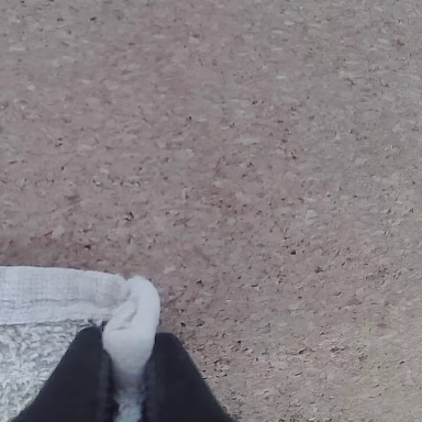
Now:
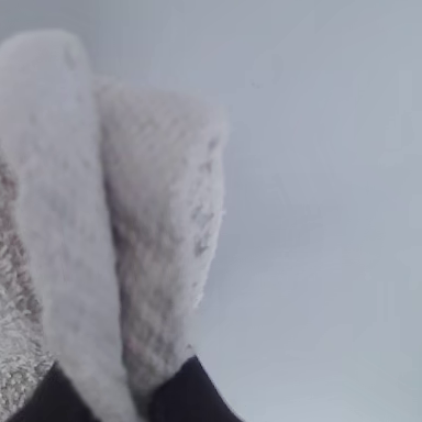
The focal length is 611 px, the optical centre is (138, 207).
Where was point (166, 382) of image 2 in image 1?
on the gripper
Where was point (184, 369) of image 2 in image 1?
on the gripper
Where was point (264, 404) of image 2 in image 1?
out of view
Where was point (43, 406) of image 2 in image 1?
on the gripper
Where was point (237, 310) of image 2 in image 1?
out of view
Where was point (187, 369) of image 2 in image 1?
on the gripper
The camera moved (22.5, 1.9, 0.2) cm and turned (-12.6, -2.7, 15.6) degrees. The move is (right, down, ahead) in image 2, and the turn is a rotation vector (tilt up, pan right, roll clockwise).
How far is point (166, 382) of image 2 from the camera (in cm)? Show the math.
In image 1: it moves with the camera, so can't triangulate
Depth ≈ 7.1 cm
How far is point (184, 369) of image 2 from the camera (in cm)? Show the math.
In image 1: it moves with the camera, so can't triangulate
Depth ≈ 7.6 cm
